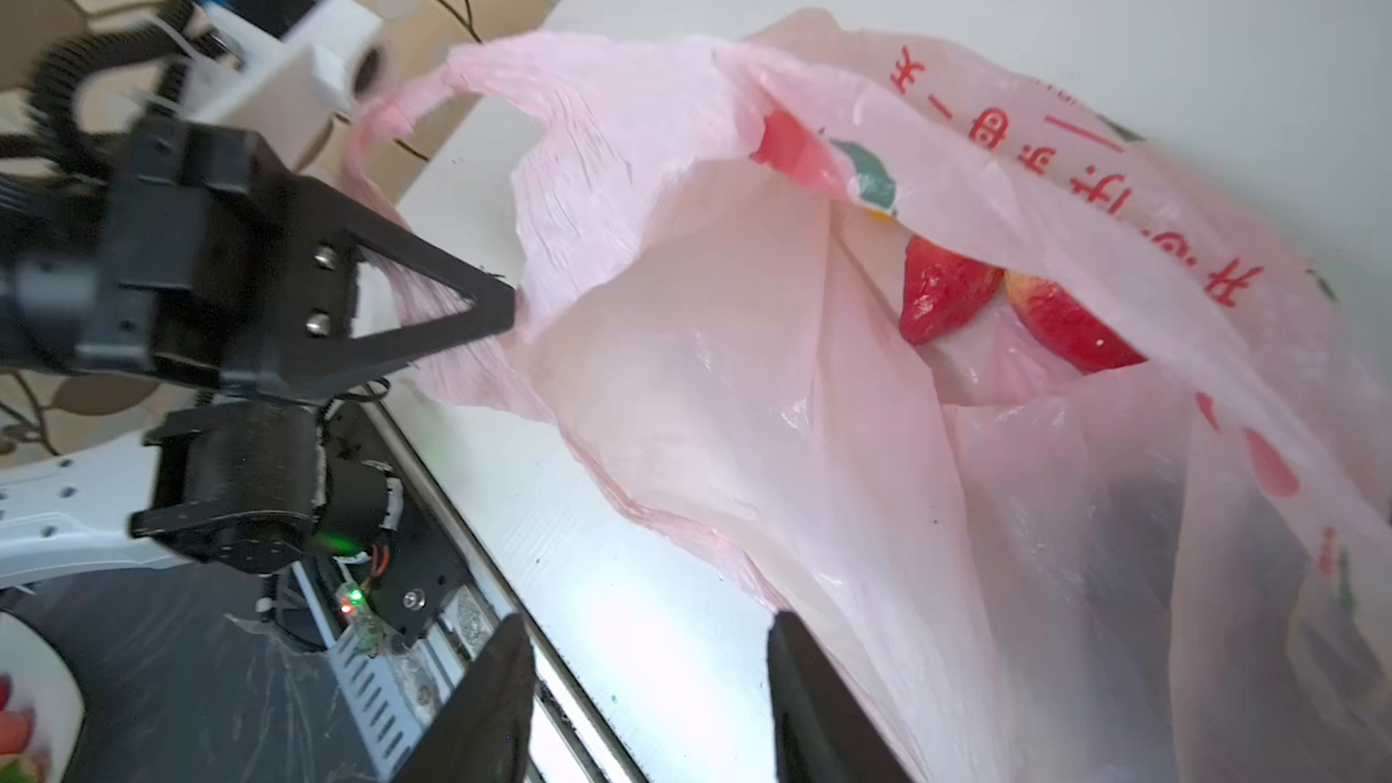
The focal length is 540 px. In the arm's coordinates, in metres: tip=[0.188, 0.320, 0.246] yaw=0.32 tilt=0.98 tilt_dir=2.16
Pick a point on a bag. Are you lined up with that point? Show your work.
Bag: pixel (1090, 574)
Going straight down, the gripper lands at: (802, 628)
Gap right in the image: about 0.130 m
Gap up in the image: about 0.019 m
Image right, in the arm's axes = (cos(yaw), sin(yaw)) = (cos(0.32), sin(0.32)) = (0.949, 0.315)
Image up, in the arm's axes = (-sin(yaw), cos(yaw)) = (-0.315, 0.949)
Move = gap right * image right + gap up * image up = 0.130 * (0.949, 0.315) + 0.019 * (-0.315, 0.949) = (0.117, 0.059) m
New position = tip + move = (0.188, 0.320) + (0.117, 0.059) = (0.305, 0.379) m
Distance to move = sqrt(0.117^2 + 0.059^2) = 0.131 m
Lined up (within 0.02 m)? 0.131 >= 0.02, so no
